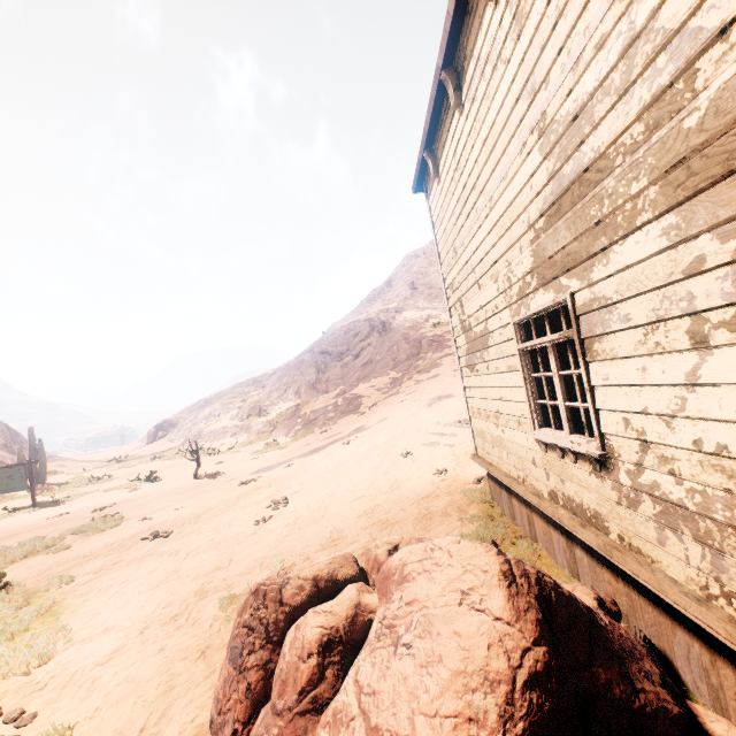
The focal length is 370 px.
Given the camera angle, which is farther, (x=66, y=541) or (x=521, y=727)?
(x=66, y=541)

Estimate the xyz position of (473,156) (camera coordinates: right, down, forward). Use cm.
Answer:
(147, -295, 514)

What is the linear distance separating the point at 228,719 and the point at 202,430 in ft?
127

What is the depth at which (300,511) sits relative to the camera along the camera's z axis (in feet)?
31.3

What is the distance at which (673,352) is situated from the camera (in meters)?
2.38

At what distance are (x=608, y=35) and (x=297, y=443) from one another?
71.8ft

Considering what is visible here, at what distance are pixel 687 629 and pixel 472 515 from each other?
4.41 m

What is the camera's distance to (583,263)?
3.15 m

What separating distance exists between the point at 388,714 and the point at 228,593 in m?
5.05

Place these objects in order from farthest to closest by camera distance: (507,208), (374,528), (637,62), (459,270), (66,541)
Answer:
(66,541) → (374,528) → (459,270) → (507,208) → (637,62)

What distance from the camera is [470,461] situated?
11336 millimetres

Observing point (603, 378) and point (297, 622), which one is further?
point (603, 378)

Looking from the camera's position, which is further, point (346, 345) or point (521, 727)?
point (346, 345)

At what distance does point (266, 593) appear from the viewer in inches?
106

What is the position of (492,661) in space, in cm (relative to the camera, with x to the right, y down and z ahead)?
(56, 132, 165)

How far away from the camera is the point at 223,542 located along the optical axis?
830cm

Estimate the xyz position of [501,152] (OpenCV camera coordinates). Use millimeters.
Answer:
(1543, -2483, 4238)

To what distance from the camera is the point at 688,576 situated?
8.52ft

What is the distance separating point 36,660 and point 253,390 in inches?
2005

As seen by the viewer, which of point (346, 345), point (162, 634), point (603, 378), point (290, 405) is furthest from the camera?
point (346, 345)

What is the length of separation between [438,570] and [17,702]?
219 inches

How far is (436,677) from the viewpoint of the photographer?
5.47ft

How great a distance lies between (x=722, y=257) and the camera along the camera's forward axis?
1.95 meters
